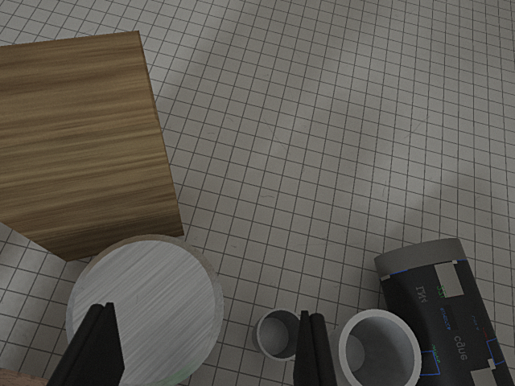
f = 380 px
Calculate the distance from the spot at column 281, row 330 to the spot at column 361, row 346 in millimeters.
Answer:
~61 millimetres
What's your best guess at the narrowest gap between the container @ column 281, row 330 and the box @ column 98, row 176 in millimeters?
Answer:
~84 millimetres
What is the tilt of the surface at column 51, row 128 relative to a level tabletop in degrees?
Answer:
~0 deg
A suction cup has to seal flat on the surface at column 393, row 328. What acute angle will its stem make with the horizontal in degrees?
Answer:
~4 deg
